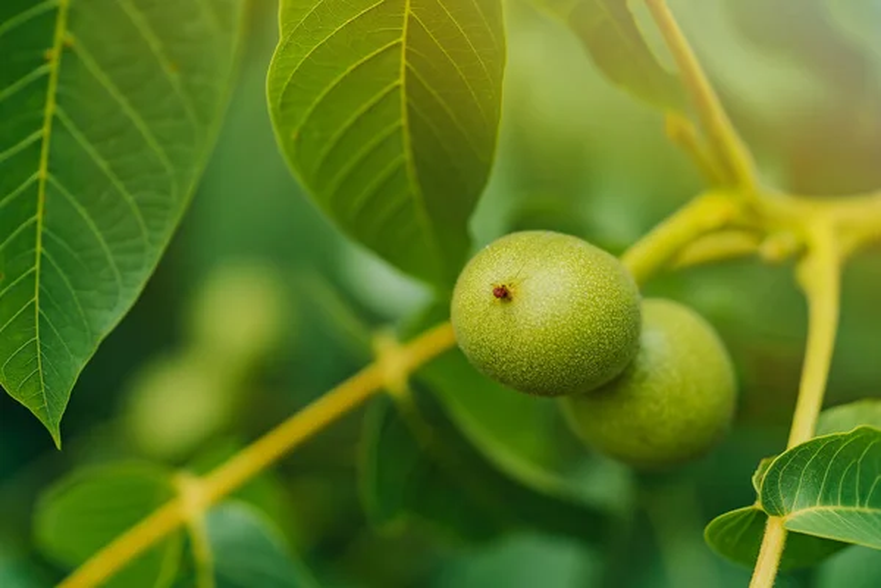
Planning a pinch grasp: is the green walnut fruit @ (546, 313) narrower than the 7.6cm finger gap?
yep
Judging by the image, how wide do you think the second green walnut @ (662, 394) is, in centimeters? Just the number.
3.9
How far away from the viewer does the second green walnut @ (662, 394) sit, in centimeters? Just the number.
40.4
